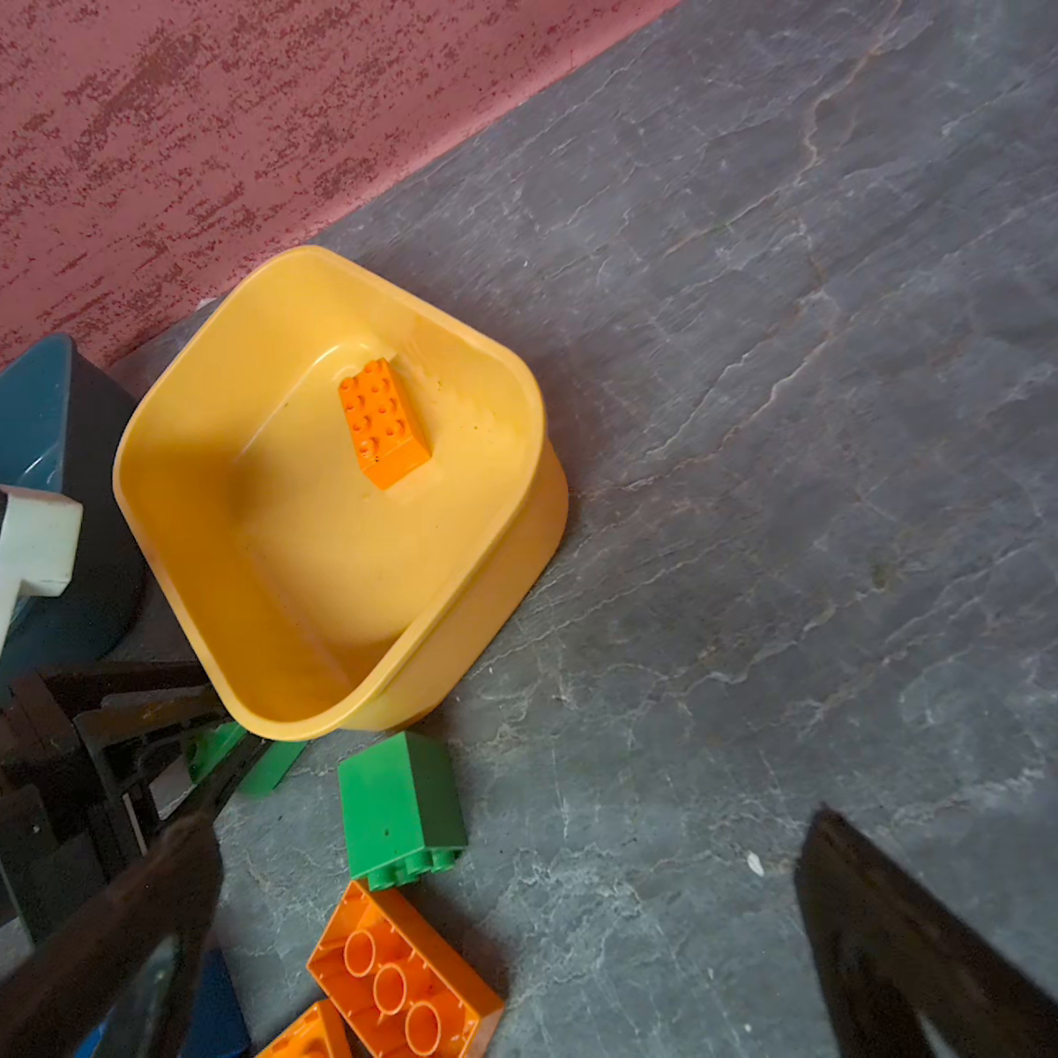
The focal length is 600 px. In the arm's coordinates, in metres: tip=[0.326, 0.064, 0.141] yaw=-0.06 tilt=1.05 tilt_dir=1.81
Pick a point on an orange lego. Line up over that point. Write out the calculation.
Orange lego: pixel (414, 1001)
Where the gripper would land: (676, 860)
Error right in the image: about -0.087 m
Error up in the image: about -0.036 m
Image right, in the arm's axes = (cos(yaw), sin(yaw)) = (cos(-0.06), sin(-0.06)) = (0.998, -0.060)
Image up, in the arm's axes = (-sin(yaw), cos(yaw)) = (0.060, 0.998)
Move = error right * image right + error up * image up = -0.087 * (0.998, -0.060) + (-0.036) * (0.060, 0.998) = (-0.089, -0.031) m
Goal = tip + move = (0.326, 0.064) + (-0.089, -0.031) = (0.237, 0.033) m
Length of the move = sqrt((-0.089)^2 + (-0.031)^2) = 0.094 m
Lined up to begin with (within 0.02 m)? 0.094 >= 0.02, so no
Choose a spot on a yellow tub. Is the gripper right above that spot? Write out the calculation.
Yellow tub: pixel (344, 592)
Where the gripper would land: (676, 860)
Error right in the image: about -0.144 m
Error up in the image: about 0.112 m
Image right, in the arm's axes = (cos(yaw), sin(yaw)) = (cos(-0.06), sin(-0.06)) = (0.998, -0.060)
Image up, in the arm's axes = (-sin(yaw), cos(yaw)) = (0.060, 0.998)
Move = error right * image right + error up * image up = -0.144 * (0.998, -0.060) + 0.112 * (0.060, 0.998) = (-0.137, 0.120) m
Goal = tip + move = (0.326, 0.064) + (-0.137, 0.120) = (0.189, 0.184) m
Length of the move = sqrt((-0.137)^2 + 0.120^2) = 0.182 m
Lined up (within 0.02 m)? 0.182 >= 0.02, so no
